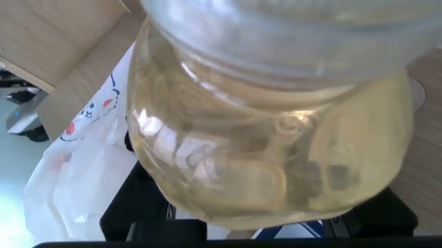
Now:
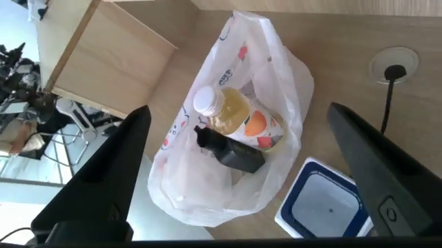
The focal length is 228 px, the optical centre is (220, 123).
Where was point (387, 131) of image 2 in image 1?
hidden
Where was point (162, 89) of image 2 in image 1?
[97, 58]
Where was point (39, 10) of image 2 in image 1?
out of view
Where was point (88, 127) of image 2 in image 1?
out of view
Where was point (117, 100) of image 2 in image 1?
[24, 54]
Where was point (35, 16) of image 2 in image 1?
out of view
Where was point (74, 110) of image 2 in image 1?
out of view
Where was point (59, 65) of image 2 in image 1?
out of view
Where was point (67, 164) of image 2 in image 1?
out of view
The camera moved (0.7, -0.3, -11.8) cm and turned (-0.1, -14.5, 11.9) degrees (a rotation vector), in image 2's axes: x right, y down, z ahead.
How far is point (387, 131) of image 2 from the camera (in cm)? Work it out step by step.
Same point in image 1: hidden, so can't triangulate
Depth by eye ≈ 30.8 cm
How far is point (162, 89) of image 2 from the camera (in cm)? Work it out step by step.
Same point in image 1: (97, 58)
Lens distortion: small
With the camera's turn undone = (97, 58) rotated by (0.1, 14.5, -11.9) degrees = (154, 83)
Disparity in x = 154 - 162 = -8 px, too small to triangulate
Depth by eye ≈ 73.9 cm
